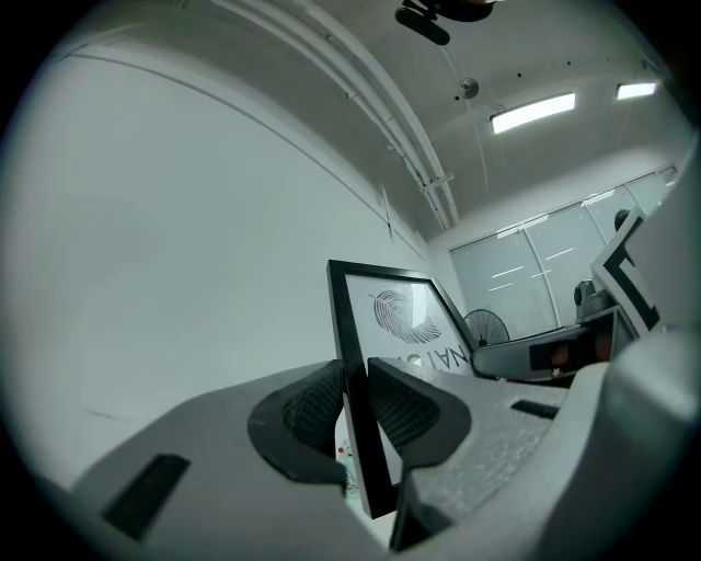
the spot at (357,210) distance to camera = 39.6 in
d_depth(the spot at (274,312), the spot at (387,297)) = 11.3 in
farther target (the spot at (467,155), the spot at (245,355)) = the spot at (467,155)
the spot at (362,345) depth (from camera) = 4.9 in
measured depth of the spot at (219,170) = 15.3 in
point-to-point distance the spot at (362,345)–the spot at (467,155) = 129.0 in
